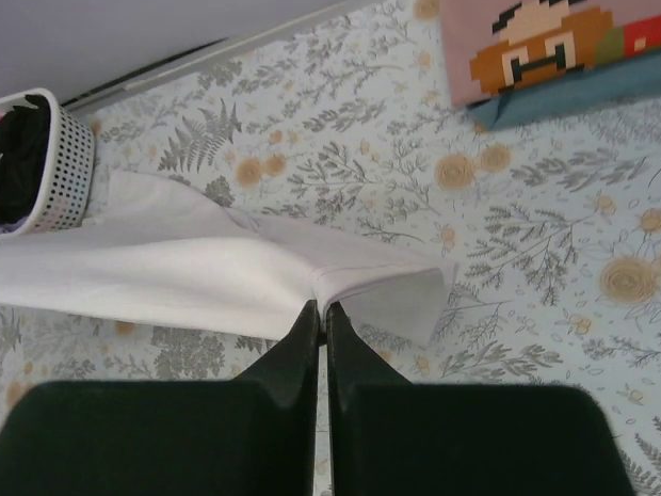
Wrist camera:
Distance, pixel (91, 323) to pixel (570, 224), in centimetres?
About 65.0 centimetres

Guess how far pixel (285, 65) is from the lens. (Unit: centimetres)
About 55.4 centimetres

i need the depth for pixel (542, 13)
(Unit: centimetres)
About 36.0 centimetres

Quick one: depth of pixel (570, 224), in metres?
About 0.378 metres

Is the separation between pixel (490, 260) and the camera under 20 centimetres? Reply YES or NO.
NO

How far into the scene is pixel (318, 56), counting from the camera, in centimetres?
About 53.3 centimetres

